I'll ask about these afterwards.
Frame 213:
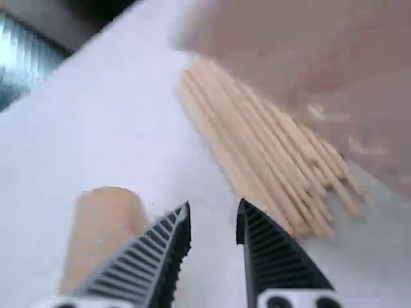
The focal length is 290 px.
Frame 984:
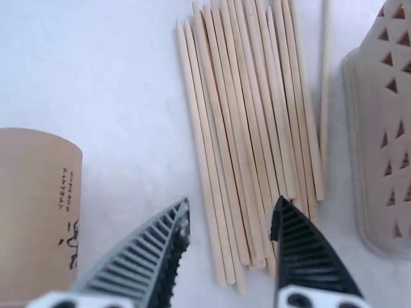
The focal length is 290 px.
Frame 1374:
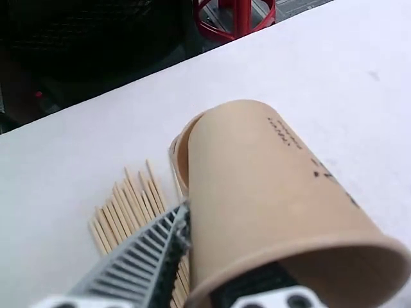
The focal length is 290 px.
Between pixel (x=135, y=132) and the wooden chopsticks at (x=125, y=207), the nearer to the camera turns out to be the wooden chopsticks at (x=125, y=207).
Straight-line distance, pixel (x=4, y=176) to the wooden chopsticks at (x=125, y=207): 7.1 inches.
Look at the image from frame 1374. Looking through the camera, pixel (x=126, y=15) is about 26.4 inches away.
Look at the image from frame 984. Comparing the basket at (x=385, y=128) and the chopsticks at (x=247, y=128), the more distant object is the chopsticks.
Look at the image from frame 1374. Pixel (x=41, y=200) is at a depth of 14.7 inches.
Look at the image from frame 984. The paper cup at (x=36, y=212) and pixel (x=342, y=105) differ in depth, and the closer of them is the paper cup at (x=36, y=212).
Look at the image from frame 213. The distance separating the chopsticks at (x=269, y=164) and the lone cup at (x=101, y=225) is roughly 4.7 inches.
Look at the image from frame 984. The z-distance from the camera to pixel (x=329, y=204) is 7.0 inches.
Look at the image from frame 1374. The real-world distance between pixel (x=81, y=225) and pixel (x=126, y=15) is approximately 20.2 inches.
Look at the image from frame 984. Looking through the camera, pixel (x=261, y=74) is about 8.0 inches away.
